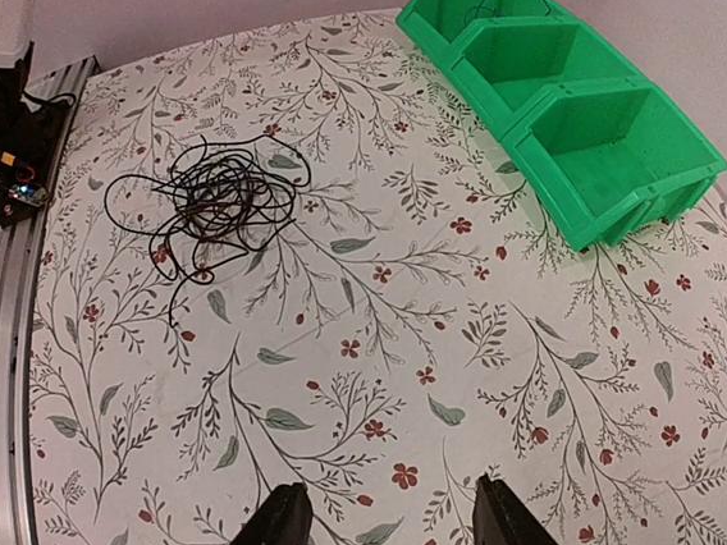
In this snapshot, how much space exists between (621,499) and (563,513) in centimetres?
4.5

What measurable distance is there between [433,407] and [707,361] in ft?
0.783

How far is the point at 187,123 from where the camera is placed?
0.421 metres

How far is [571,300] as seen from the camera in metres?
0.310

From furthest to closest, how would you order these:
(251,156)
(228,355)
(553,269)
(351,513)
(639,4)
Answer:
1. (639,4)
2. (251,156)
3. (553,269)
4. (228,355)
5. (351,513)

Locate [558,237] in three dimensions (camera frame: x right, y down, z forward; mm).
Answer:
(163, -30, 340)

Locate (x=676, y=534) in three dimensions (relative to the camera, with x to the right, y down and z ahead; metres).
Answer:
(0.219, 0.185, 0.213)

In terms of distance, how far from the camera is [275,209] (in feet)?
1.173

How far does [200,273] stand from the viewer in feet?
1.073

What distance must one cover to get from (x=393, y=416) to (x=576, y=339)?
0.147 metres

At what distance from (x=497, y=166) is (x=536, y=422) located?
0.230 meters

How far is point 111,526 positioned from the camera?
8.96 inches

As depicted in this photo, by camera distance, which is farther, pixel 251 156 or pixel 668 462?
pixel 251 156

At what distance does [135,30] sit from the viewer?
51.9cm

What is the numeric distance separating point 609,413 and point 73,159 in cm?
56.7

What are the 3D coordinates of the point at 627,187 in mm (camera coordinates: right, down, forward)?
(257, -84, 367)

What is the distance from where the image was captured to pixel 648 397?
0.267 metres

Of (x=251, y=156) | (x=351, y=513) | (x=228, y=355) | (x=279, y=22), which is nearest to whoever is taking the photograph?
(x=351, y=513)

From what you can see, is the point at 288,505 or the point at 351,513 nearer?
the point at 288,505

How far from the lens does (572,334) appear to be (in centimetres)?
29.6

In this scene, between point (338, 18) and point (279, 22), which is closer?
point (338, 18)

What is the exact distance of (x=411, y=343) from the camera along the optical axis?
29.6 centimetres

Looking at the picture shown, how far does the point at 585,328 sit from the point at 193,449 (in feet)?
0.960
